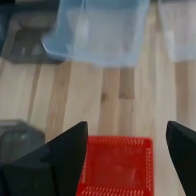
remaining end effector advance to the red basket seen at (117, 164) (cm): 21.0
hand-cam up/down offset from the gripper's centerline to the red basket seen at (117, 164) (cm): 20.9 down
